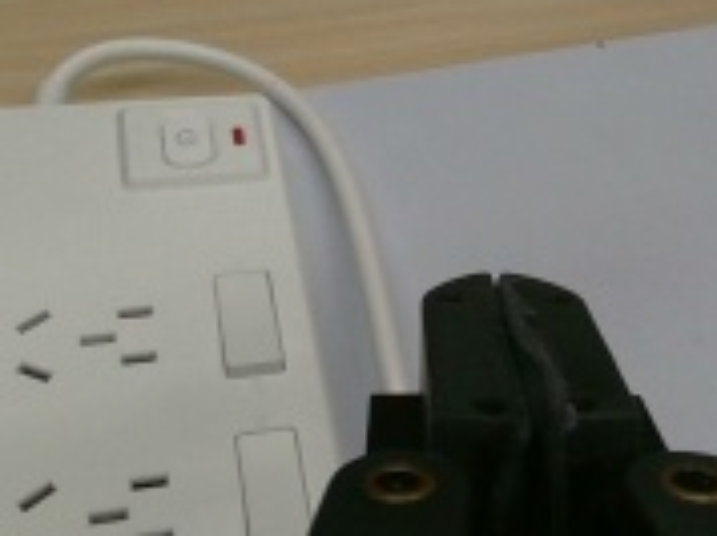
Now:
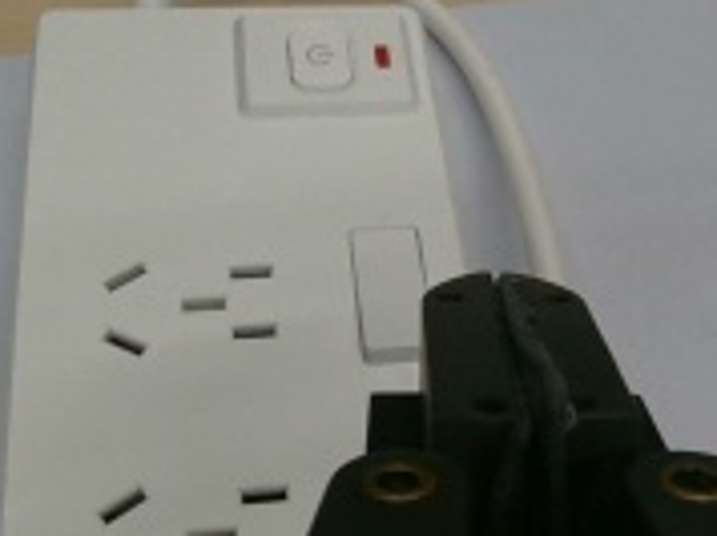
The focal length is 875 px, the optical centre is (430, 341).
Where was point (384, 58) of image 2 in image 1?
[240, 137]
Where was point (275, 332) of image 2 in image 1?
[156, 358]
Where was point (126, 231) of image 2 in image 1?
[33, 286]
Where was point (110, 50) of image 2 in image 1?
[14, 141]
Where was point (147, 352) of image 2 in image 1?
[52, 379]
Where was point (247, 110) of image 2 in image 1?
[128, 184]
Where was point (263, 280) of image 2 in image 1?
[145, 318]
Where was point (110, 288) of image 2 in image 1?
[21, 330]
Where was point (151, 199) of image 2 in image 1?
[52, 259]
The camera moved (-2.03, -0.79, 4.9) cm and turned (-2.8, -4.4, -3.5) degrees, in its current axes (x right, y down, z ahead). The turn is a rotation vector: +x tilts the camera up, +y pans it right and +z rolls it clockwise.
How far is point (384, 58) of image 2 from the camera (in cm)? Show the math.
In image 1: (240, 137)
Lens distortion: small
Corrected for the turn = (240, 137) rotated by (2.8, 4.4, 3.5) degrees = (321, 85)
Parallax in x = 321 - 384 = -63 px
Pixels from centre = 321 - 430 = -109 px
Depth = (focal length × move right - pixels from centre × move ahead) / parallax = (875 × (-2.03) - (-109) × 4.9) / (-63) = (-1776.25 - (-534.1)) / (-63) = -1242.15 / (-63) = 19.7 cm
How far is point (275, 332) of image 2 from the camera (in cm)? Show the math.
In image 1: (156, 358)
Lens distortion: small
Corrected for the turn = (156, 358) rotated by (2.8, 4.4, 3.5) degrees = (229, 301)
Parallax in x = 229 - 275 = -46 px
Pixels from centre = 229 - 430 = -201 px
Depth = (focal length × move right - pixels from centre × move ahead) / parallax = (875 × (-2.03) - (-201) × 4.9) / (-46) = (-1776.25 - (-984.9)) / (-46) = -791.35 / (-46) = 17.2 cm
